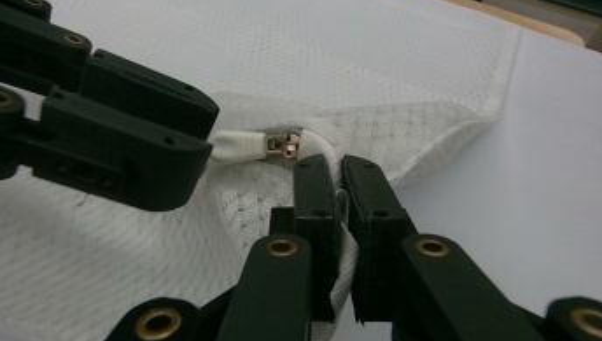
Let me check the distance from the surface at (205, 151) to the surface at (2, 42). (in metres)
Roughly 0.070 metres in a straight line.
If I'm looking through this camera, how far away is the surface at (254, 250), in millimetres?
I'd say 70 millimetres.
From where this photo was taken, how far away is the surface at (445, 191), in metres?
0.225 metres from the camera.
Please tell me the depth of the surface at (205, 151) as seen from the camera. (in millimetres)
Somewhere near 89 millimetres.
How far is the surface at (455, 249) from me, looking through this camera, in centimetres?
6.9 centimetres from the camera.
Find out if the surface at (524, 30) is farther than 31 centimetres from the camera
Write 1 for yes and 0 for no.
1
